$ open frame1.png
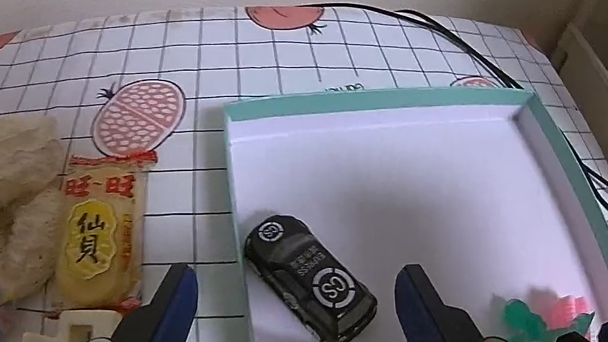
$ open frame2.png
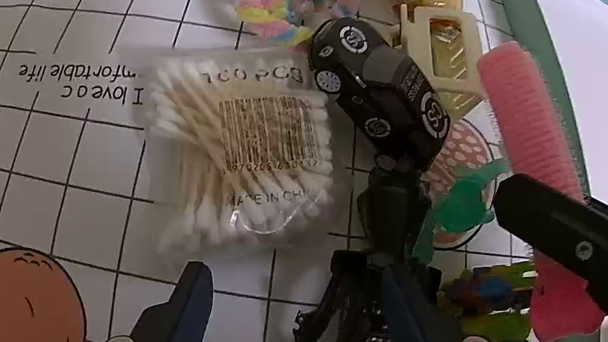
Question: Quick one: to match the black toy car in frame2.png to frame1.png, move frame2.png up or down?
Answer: down

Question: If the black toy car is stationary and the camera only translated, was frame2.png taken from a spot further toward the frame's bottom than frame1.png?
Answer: yes

